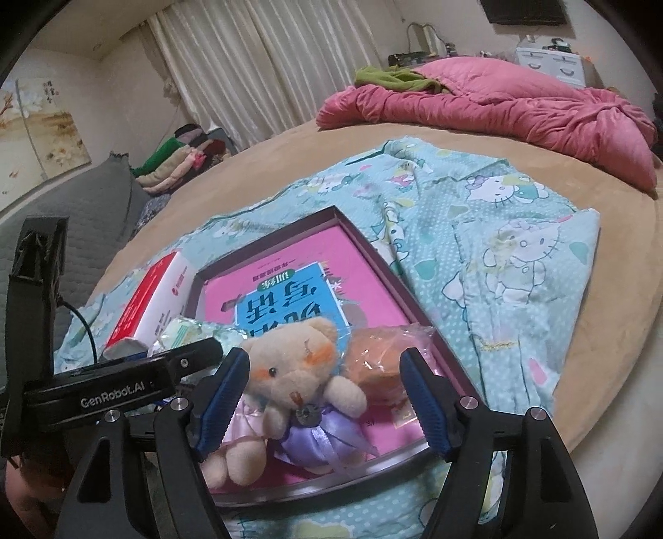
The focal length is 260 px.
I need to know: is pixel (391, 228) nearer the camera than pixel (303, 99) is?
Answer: yep
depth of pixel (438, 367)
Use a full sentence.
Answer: The camera is separated from pixel (438, 367) by 16.3 cm.
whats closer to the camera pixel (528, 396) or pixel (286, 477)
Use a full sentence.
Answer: Out of pixel (528, 396) and pixel (286, 477), closest to the camera is pixel (528, 396).
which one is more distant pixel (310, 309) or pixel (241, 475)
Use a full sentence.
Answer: Given pixel (310, 309) and pixel (241, 475), the farther one from the lens is pixel (310, 309).
